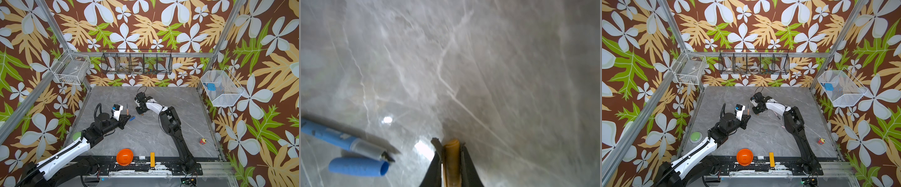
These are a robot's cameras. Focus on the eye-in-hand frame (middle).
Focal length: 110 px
| horizontal and vertical end effector correction for the blue pen near (333,136) | left by 5 inches; up by 0 inches |
